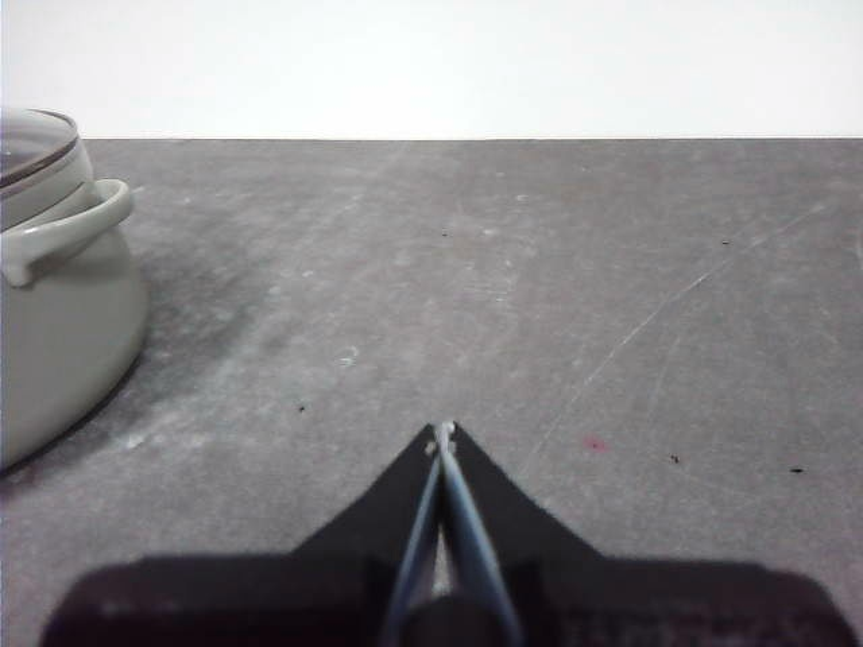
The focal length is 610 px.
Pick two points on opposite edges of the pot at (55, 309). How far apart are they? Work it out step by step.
Real size ≈ 16.6 cm
Edge pixels: (74, 123), (74, 426)
Size in pixels = 426 - 123 = 303 px
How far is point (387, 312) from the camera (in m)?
0.420
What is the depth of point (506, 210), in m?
0.558
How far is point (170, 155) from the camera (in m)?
0.782
